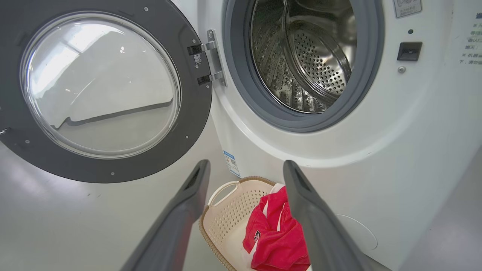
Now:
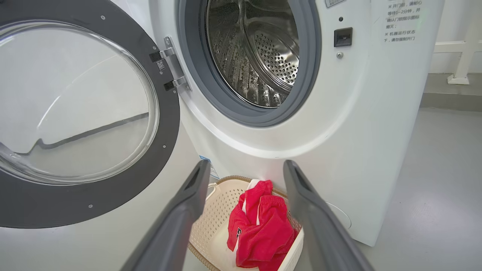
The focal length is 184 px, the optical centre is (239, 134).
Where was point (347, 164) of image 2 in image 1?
[387, 186]
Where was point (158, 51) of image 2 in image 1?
[199, 43]
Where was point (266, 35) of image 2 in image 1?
[308, 35]
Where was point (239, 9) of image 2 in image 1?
[283, 6]
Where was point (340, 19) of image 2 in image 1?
[410, 31]
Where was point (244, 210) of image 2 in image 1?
[265, 213]
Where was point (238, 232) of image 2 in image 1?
[257, 234]
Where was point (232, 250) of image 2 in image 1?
[248, 251]
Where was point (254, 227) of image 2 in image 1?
[274, 233]
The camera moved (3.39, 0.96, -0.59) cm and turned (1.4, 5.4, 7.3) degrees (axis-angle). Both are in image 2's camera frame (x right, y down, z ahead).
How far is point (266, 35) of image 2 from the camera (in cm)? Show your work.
In image 1: (308, 35)
Lens distortion: small
With the camera's turn undone = (308, 35) rotated by (-1.4, -5.4, -7.3) degrees = (276, 37)
Shift in x = 276 - 266 = 10 px
Pixels from centre = 276 - 239 = 37 px
Depth = (focal length · move right - pixels from centre · move ahead) / shift = (184 · 3.39 - 37 · (-0.59)) / 10 = (623.76 - (-21.83)) / 10 = 645.59 / 10 = 64.6 cm
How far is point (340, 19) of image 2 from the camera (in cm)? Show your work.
In image 1: (410, 31)
Lens distortion: too large to triangulate
Estimated depth ≈ 23.6 cm
